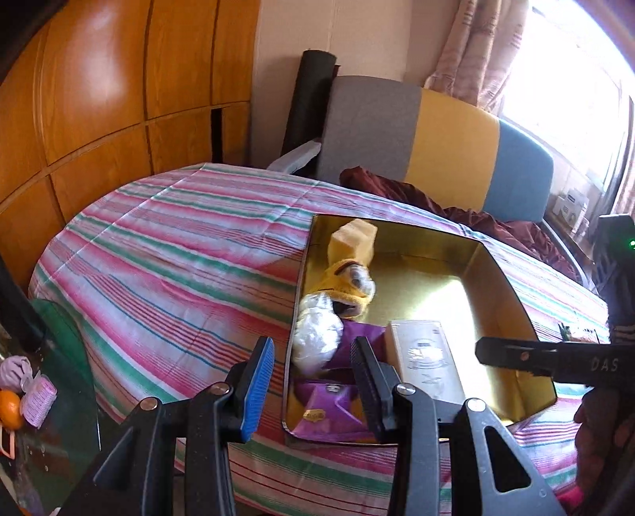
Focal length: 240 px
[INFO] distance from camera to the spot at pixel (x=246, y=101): 41 inches.
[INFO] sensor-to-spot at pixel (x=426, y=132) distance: 31 inches.
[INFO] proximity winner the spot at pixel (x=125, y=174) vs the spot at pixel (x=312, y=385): The spot at pixel (x=312, y=385).
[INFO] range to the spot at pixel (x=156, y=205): 17 inches.
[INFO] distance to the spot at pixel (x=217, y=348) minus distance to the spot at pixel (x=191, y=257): -4 inches.
